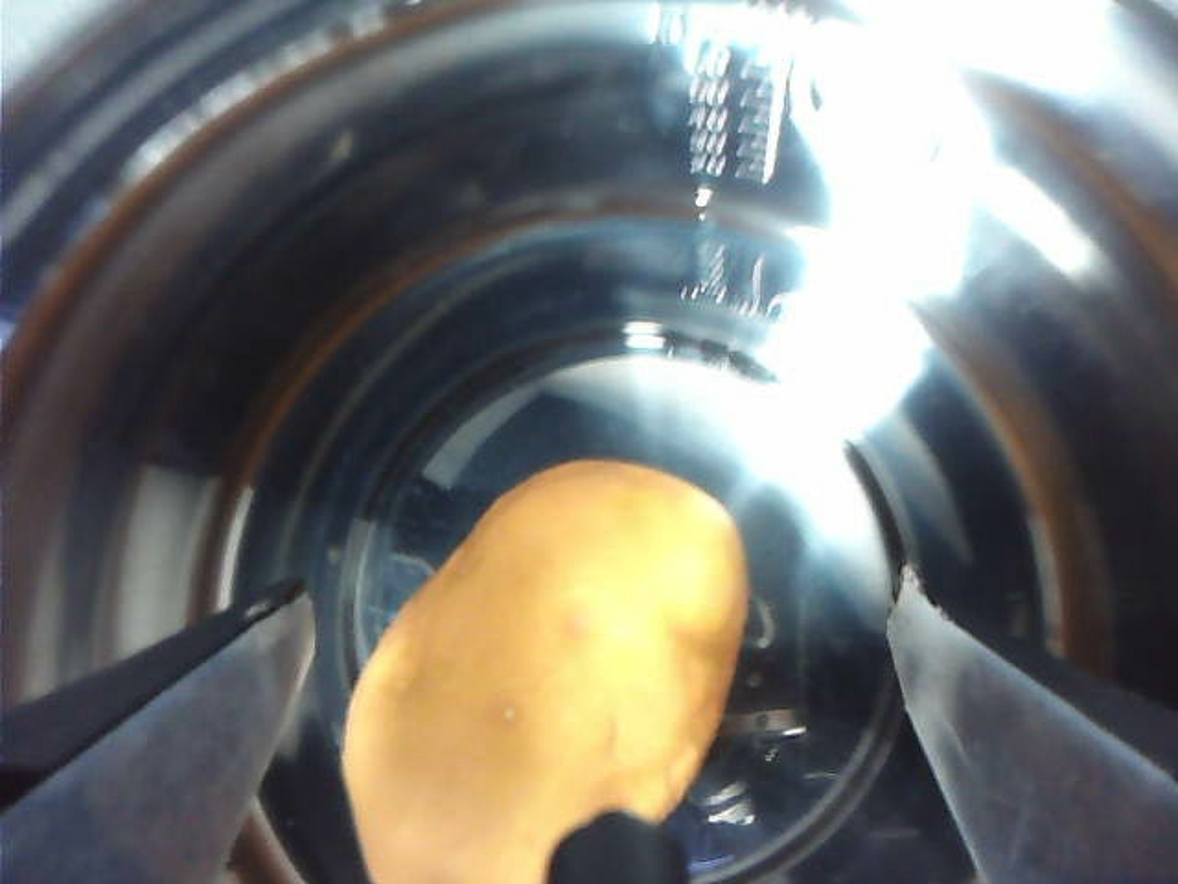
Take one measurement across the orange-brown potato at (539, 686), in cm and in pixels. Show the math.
Physical span: about 5.5 cm
Endpoints: (397, 621), (699, 760)
Span in pixels = sqrt((699 - 397)^2 + (760 - 621)^2) = 332 px
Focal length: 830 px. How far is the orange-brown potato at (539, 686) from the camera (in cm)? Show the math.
Depth = focal length * physical span / span in pixels = 830 * 5.5 / 332 = 13.8 cm
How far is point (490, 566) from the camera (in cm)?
13.7
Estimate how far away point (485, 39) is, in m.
0.150
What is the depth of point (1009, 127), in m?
0.134
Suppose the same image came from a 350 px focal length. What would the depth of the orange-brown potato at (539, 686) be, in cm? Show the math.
Depth = focal length * physical span / span in pixels = 350 * 5.5 / 332 = 5.8 cm
